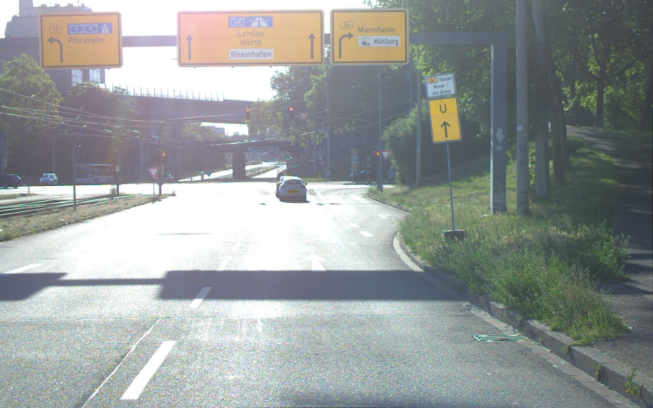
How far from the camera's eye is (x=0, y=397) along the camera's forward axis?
8225 mm

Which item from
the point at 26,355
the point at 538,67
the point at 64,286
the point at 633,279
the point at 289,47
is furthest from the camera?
the point at 538,67

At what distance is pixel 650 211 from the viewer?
1304 inches

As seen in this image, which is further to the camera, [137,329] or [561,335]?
[137,329]

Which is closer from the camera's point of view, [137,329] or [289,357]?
[289,357]

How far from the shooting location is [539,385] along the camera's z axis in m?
8.83

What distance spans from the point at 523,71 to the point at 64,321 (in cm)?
2846

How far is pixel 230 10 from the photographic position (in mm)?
35665

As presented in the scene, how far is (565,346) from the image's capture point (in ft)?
33.9

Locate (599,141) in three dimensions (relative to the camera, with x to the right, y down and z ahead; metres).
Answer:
(16.95, -3.54, 71.86)

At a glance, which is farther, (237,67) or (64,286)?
(237,67)

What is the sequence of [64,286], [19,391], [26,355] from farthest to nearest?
1. [64,286]
2. [26,355]
3. [19,391]

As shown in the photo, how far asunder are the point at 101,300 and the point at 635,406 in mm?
8707

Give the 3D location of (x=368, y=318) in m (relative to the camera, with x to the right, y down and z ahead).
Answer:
(0.50, 1.33, 13.19)

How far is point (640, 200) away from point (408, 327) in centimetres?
2706

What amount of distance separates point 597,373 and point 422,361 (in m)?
1.53

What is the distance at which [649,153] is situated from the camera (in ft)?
213

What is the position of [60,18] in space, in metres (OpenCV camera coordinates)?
(-8.07, -5.50, 35.64)

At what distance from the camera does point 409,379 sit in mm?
9005

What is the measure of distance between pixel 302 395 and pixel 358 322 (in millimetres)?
4602

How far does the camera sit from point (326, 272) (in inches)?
776

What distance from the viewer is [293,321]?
42.2 feet

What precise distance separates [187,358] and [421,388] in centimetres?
238
